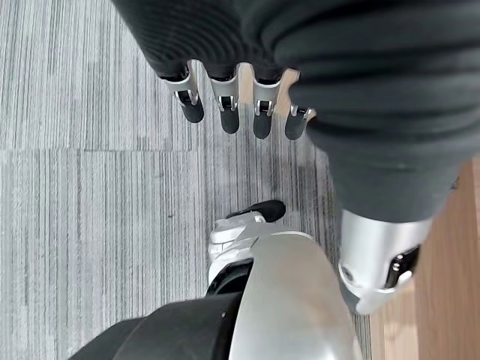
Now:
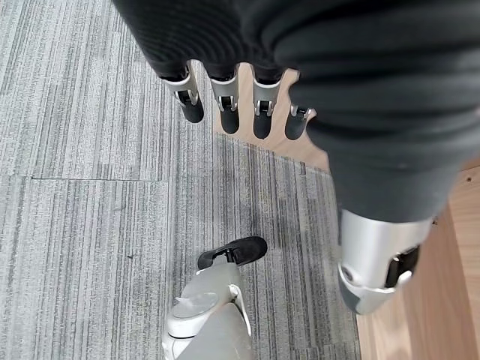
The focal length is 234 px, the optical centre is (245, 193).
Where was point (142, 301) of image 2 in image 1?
[182, 252]
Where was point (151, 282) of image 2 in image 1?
[189, 237]
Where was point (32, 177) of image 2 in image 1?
[85, 149]
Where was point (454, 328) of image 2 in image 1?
[458, 284]
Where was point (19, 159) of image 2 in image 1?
[72, 133]
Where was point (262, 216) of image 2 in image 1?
[282, 182]
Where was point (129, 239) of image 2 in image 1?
[168, 202]
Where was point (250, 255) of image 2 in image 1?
[270, 216]
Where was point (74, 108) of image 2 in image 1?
[112, 84]
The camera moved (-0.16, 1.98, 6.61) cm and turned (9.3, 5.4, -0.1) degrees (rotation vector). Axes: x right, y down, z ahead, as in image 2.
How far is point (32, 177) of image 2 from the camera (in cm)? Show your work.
Match in image 1: (85, 149)
Lens distortion: small
With the camera's turn undone = (85, 149) rotated by (-9.3, -5.4, 0.1) degrees = (54, 185)
Shift in x = 54 - 32 = 22 px
Pixels from centre = 54 - 245 = -191 px
Depth = (focal length * move right - pixels from centre * move ahead) / shift = (234 * (-0.16) - (-191) * 6.61) / 22 = (-37.44 - (-1262.51)) / 22 = 1225.07 / 22 = 55.7 cm
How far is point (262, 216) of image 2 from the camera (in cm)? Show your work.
Match in image 1: (282, 182)
Lens distortion: small
With the camera's turn undone = (282, 182) rotated by (-9.3, -5.4, 0.1) degrees = (260, 220)
Shift in y = 220 - 216 = 4 px, too small to triangulate
Depth ~ 65.5 cm
